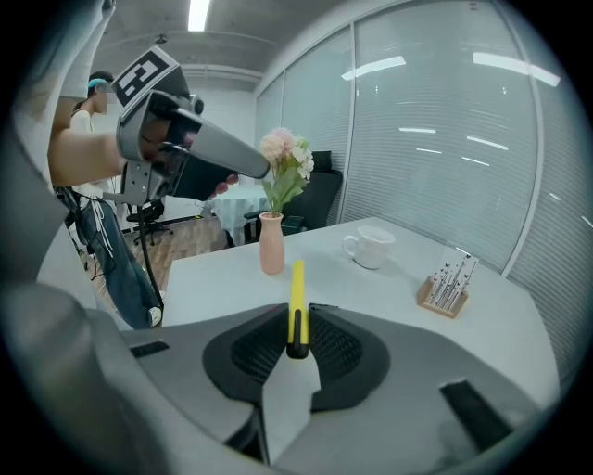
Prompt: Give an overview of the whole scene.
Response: A white table holds a pink vase of flowers, a white cup and a small wooden holder with cards in it, with a gripper in the foreground and another device held up on the left. Behind the table are glass partitions with blinds, a dark chair and a person standing at the left.

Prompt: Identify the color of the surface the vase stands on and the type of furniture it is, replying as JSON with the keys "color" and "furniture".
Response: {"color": "white", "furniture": "table"}

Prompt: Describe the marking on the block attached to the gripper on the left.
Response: It has a black-and-white square pattern that looks like a printed fiducial marker.

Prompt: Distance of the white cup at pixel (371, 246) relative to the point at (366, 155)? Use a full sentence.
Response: Taking depth into account, the point at (366, 155) and the white cup at pixel (371, 246) are 78 centimetres apart.

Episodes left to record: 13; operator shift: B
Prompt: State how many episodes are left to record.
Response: There are 13 episodes left to record.

